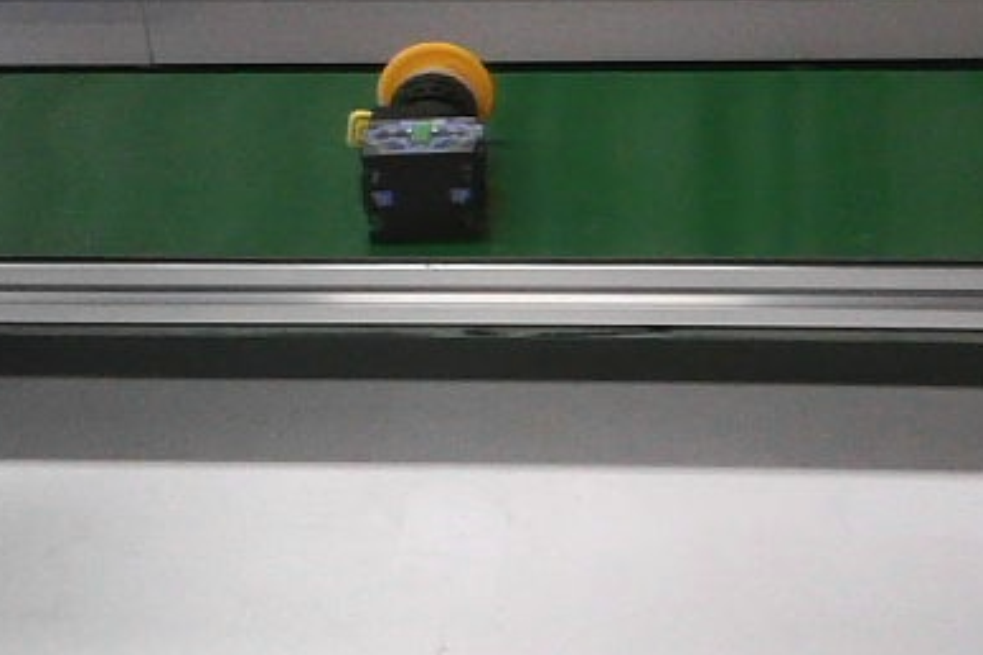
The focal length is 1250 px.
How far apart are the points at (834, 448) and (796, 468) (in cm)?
1.6
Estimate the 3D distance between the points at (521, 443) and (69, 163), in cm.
18.0
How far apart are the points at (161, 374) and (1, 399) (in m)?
0.050
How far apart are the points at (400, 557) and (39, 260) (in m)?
0.138
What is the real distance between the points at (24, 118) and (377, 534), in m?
0.221
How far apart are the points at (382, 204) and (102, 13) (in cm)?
41.4
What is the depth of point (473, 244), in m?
0.361
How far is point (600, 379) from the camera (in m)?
0.421
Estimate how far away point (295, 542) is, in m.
0.349
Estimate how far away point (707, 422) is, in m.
0.397
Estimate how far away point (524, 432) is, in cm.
39.3
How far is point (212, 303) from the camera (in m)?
0.370
